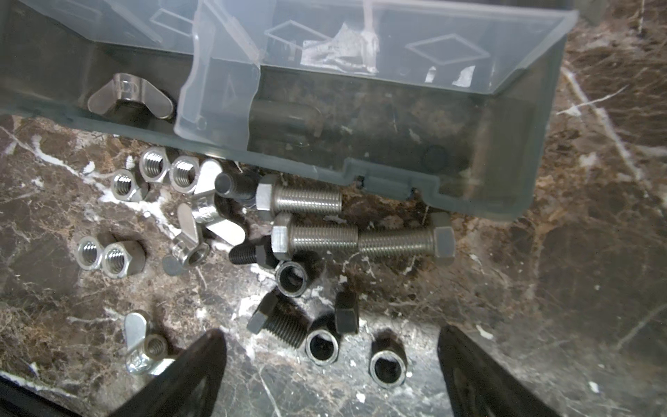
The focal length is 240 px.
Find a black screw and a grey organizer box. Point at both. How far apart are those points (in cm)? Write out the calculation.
Black screw: at (269, 319), depth ~ 13.9 cm
Grey organizer box: at (401, 94), depth ~ 14.3 cm
Offset across the image ~ 14.9 cm
Depth offset = 14.3 - 13.9 = 0.4 cm
Straight-line distance = sqrt(offset across the image**2 + depth offset**2) = sqrt(14.9**2 + 0.4**2) = 14.9 cm
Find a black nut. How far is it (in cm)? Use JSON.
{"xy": [346, 307], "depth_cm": 12.9}
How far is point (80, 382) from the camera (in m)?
0.185
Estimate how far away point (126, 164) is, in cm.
18.0
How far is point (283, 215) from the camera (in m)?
0.140
